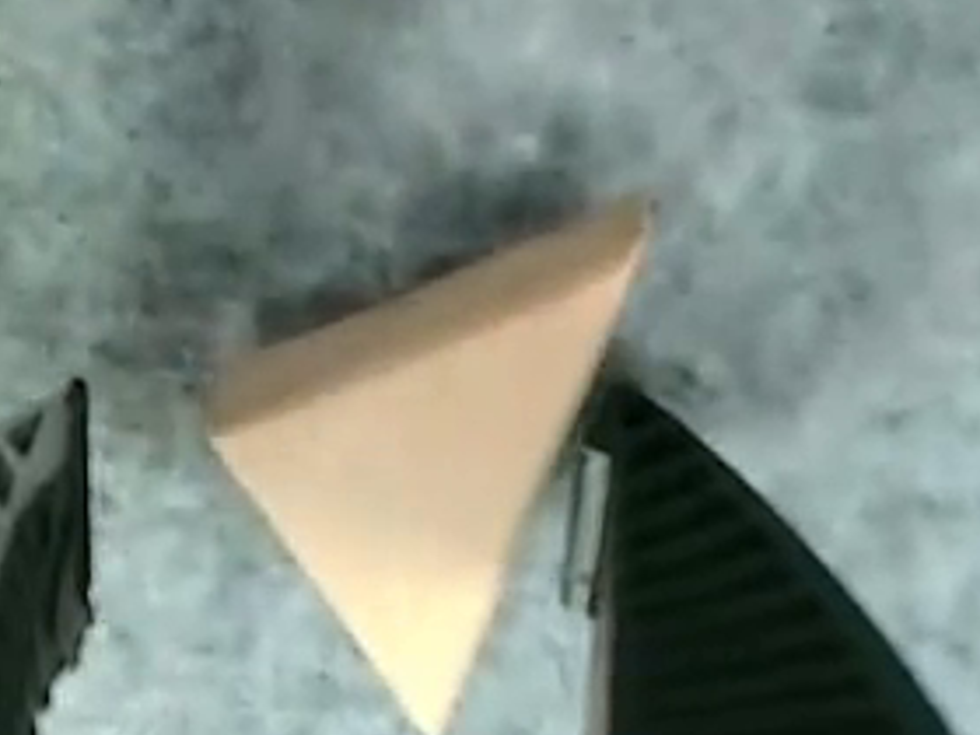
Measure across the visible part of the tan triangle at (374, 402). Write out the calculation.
Actual size ≈ 2.4 cm
Edge pixels: (252, 352), (546, 474)
Size in the image = sqrt((546 - 252)^2 + (474 - 352)^2) = 318 px
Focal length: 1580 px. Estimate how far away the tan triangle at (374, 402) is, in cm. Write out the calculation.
Distance from the camera = focal length * actual size / size in the image = 1580 * 2.4 / 318 = 11.9 cm
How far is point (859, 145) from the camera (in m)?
0.111
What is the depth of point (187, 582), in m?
0.137
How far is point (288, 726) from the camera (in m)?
0.144
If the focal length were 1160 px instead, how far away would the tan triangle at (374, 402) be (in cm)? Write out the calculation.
Distance from the camera = focal length * actual size / size in the image = 1160 * 2.4 / 318 = 8.8 cm
